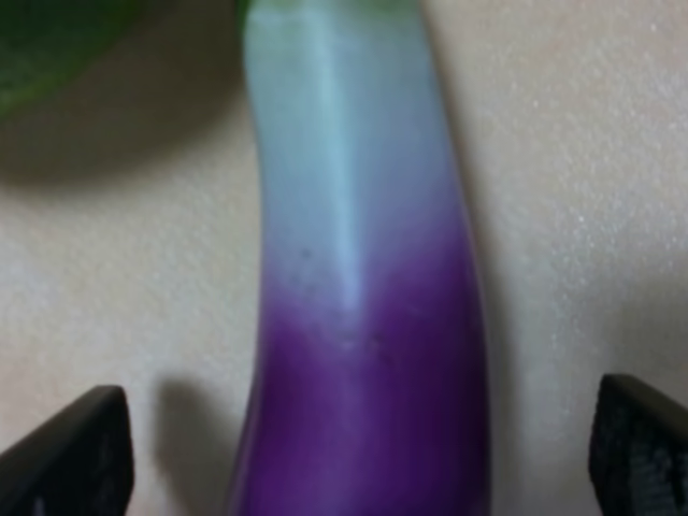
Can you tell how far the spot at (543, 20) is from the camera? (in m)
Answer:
About 0.126 m.
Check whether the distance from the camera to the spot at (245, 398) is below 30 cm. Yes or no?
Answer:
Yes.
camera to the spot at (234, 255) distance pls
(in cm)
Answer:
It's about 13.3 cm away.
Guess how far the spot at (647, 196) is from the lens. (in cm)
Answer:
13.4 cm, roughly.
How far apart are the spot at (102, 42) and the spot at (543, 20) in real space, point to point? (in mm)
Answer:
It comes to 80 mm.
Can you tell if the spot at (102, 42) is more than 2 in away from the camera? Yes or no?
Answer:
Yes.
